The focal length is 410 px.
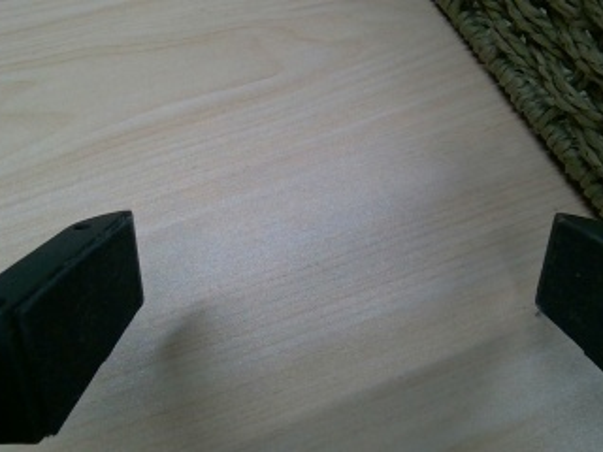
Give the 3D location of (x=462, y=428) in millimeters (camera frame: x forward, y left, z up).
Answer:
(97, -39, -49)

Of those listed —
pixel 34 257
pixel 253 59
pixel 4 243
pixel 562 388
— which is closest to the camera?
pixel 34 257

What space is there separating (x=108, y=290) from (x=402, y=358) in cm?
7.2

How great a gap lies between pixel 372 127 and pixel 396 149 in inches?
0.47

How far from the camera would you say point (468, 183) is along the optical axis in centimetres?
12.7

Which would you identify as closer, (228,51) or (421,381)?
(421,381)

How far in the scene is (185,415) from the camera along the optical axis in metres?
0.101

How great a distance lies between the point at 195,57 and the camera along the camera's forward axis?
0.155 meters

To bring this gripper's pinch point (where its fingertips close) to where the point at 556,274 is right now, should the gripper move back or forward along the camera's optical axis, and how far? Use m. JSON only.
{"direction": "back", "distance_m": 0.028}

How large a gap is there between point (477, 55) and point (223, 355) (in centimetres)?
13.8

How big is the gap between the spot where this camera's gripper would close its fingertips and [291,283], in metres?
0.021

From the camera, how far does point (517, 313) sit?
0.109 meters

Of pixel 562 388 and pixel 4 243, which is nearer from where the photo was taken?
pixel 562 388

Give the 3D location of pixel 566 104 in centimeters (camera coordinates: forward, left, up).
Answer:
(11.8, -7.8, 3.6)

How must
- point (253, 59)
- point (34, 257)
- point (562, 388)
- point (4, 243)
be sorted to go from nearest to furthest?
point (34, 257)
point (562, 388)
point (4, 243)
point (253, 59)

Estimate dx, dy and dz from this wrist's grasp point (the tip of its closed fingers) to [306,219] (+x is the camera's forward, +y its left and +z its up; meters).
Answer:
(0.012, 0.011, 0.004)

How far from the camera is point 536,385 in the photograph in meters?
0.101

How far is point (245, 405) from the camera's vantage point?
10.1 centimetres

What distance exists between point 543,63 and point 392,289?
0.084m

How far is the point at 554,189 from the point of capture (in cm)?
12.5

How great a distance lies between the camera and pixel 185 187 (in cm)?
13.0

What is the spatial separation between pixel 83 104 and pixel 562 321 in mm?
158

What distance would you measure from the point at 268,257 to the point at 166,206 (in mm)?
36

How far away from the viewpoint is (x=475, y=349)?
10.5 cm

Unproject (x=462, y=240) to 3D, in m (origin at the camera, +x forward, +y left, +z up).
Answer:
(0.119, -0.047, -0.004)

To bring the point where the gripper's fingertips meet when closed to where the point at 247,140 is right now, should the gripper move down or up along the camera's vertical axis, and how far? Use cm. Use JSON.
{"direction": "up", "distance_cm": 3.1}

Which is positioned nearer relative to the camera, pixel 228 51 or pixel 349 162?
pixel 349 162
